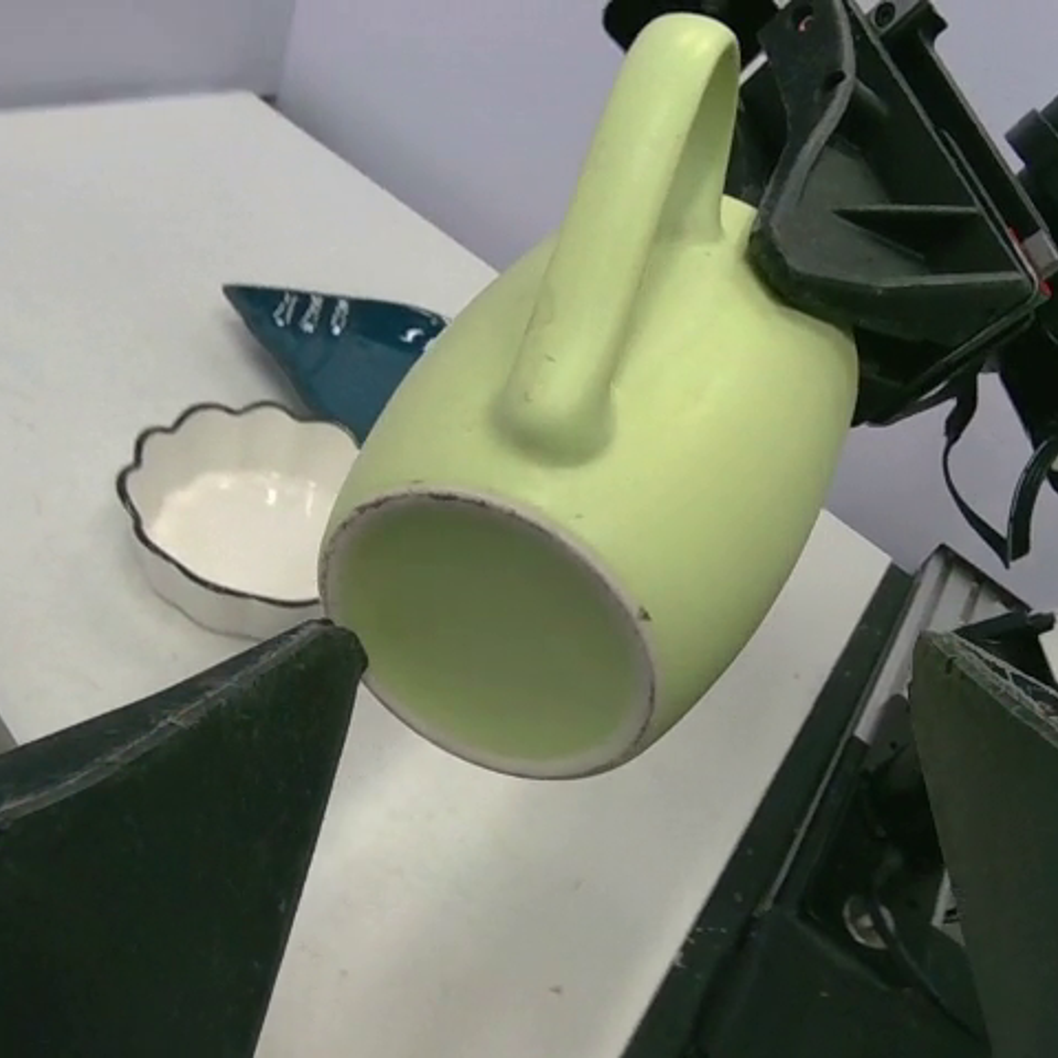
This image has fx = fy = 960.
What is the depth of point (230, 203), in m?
0.712
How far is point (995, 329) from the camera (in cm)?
22.2
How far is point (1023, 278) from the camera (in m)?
0.210
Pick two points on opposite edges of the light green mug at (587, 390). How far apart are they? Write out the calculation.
Real size ≈ 6.8 cm
Edge pixels: (468, 309), (805, 539)
Apparent size = √((805 - 468)² + (539 - 309)²) = 408 px
